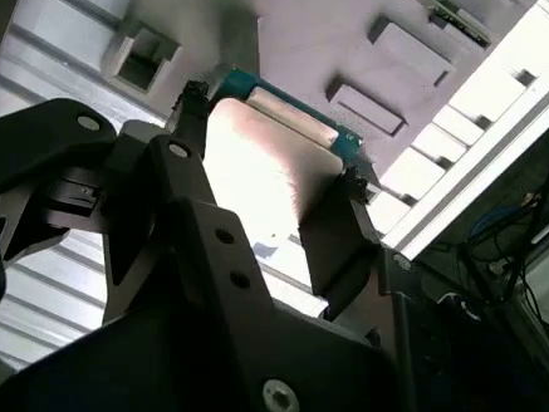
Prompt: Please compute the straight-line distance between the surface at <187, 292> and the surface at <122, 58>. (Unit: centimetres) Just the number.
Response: 24.8

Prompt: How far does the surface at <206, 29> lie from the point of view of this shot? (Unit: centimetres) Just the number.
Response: 32.2

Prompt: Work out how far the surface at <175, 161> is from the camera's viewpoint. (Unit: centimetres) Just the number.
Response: 10.2

